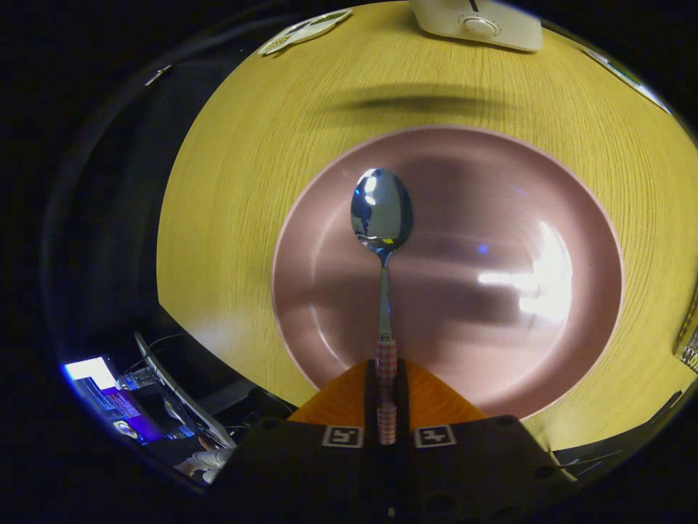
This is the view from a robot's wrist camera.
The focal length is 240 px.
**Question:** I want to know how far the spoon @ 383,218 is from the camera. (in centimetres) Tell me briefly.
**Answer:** The z-distance from the camera to the spoon @ 383,218 is 14 cm.

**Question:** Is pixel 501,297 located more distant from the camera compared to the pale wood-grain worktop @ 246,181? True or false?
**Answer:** False.

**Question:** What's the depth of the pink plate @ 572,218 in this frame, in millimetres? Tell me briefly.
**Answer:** The estimated depth of the pink plate @ 572,218 from the camera is 89 mm.

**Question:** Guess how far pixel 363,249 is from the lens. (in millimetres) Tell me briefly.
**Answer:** The range from the camera to pixel 363,249 is 154 mm.

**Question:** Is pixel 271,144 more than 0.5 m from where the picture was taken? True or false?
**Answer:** False.

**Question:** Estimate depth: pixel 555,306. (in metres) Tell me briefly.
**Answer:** Relative to the camera, pixel 555,306 sits at a depth of 0.10 m.

